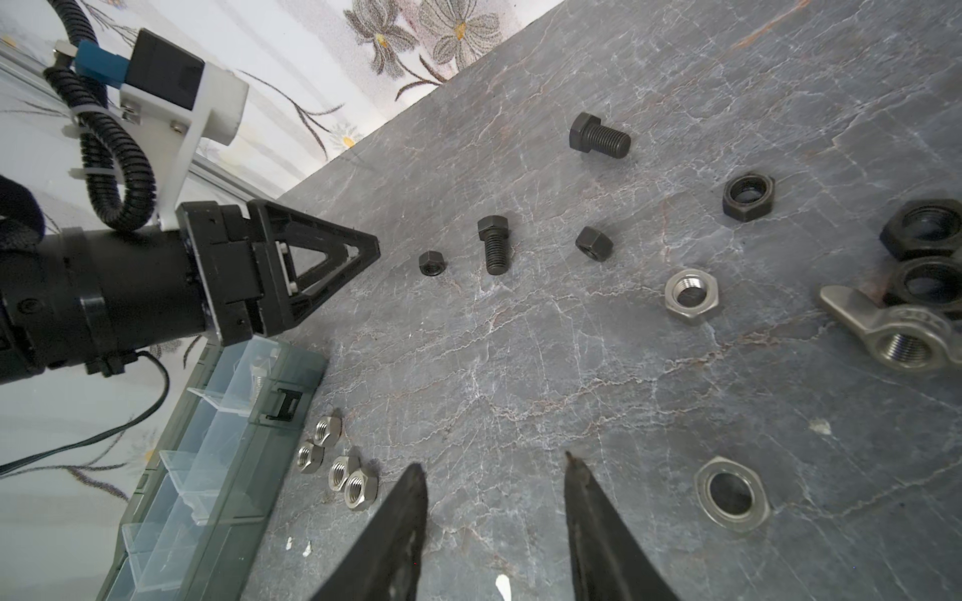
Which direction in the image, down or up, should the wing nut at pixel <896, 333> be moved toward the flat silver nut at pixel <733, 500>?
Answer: down
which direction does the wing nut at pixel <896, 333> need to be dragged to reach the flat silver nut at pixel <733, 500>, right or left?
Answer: left
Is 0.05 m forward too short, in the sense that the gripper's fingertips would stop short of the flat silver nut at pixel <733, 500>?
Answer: no
